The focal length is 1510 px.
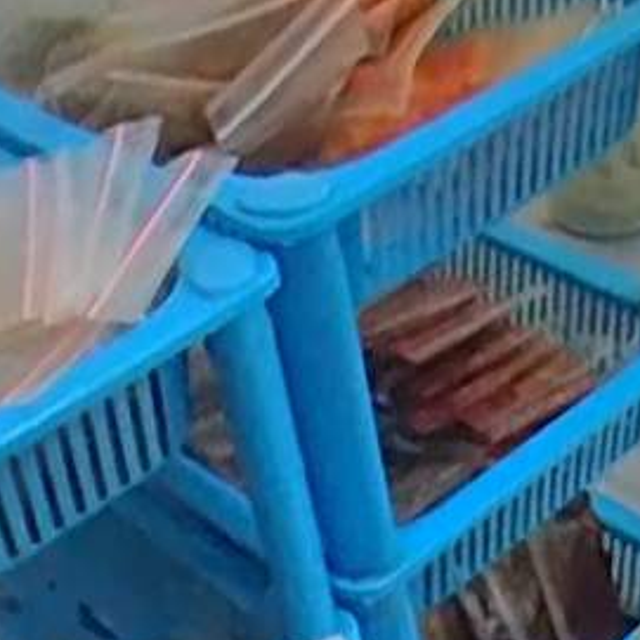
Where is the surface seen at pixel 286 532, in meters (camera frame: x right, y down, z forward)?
(-0.010, 0.065, 0.464)

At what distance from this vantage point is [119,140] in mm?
429

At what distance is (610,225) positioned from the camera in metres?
0.94

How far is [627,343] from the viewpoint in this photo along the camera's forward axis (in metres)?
0.58

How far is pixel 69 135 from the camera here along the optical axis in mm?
478

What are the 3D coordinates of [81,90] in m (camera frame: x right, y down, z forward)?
(-0.072, -0.070, 0.477)

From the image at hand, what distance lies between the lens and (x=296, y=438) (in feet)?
1.46

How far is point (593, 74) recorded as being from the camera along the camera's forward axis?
0.46 meters

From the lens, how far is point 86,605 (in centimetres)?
57.0

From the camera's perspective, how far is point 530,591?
645 millimetres

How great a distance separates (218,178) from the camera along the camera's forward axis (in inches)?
16.48
